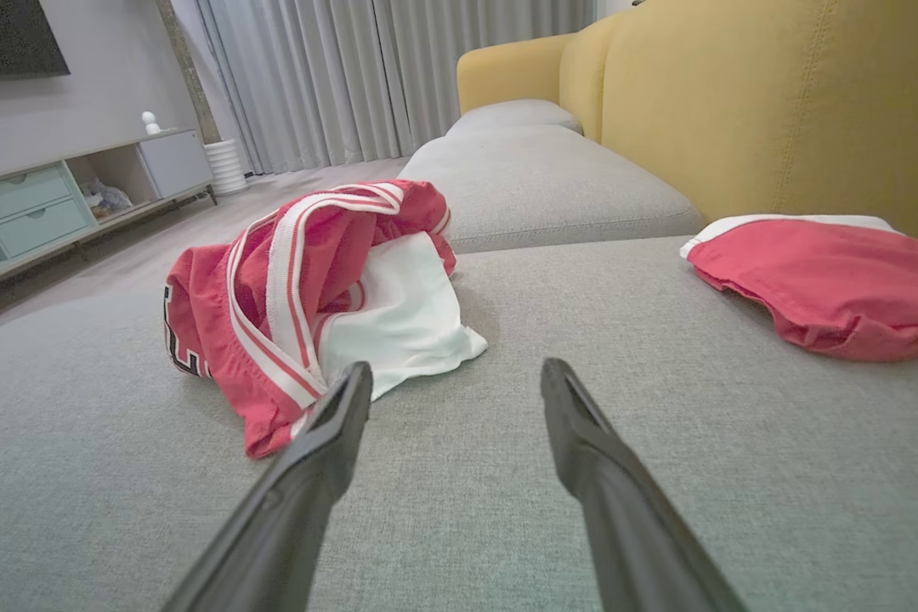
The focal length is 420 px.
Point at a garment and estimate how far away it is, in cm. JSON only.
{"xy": [308, 298], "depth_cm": 23.5}
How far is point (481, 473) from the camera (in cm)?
19.6
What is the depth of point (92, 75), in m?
2.289
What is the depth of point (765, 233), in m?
0.298
